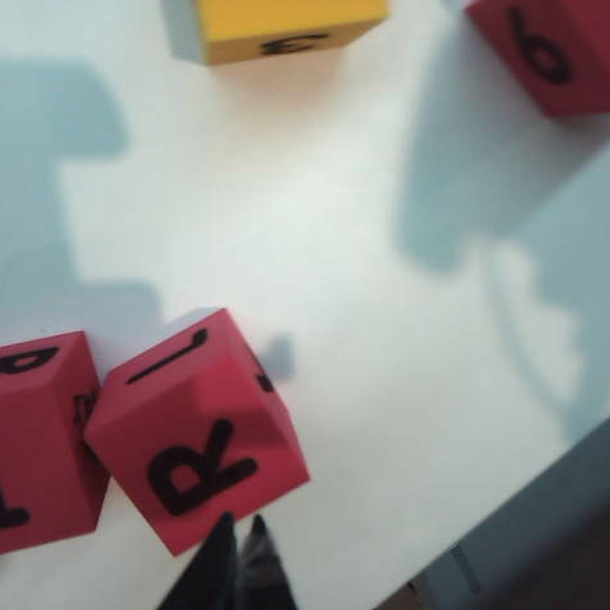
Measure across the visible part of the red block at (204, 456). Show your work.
Real size ≈ 6.7 cm
Opposite edges: (145, 352), (239, 517)
Size in the image = √((239 - 145)² + (517 - 352)²) = 190 px
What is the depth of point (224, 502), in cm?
18.4
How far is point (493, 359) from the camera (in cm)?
24.5
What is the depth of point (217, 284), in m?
0.219
